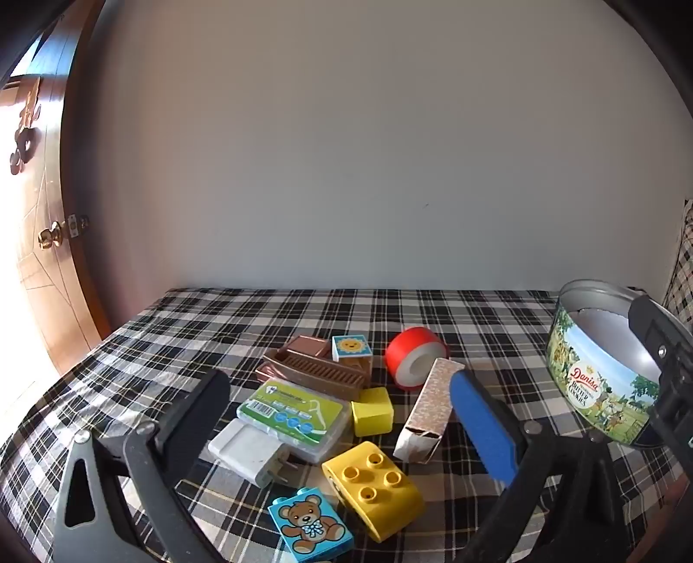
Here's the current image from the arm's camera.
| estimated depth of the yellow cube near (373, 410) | 18 centimetres. |
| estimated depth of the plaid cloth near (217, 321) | 36 centimetres. |
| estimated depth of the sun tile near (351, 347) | 24 centimetres. |
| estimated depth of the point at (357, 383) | 19 centimetres. |
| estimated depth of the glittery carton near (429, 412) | 15 centimetres. |
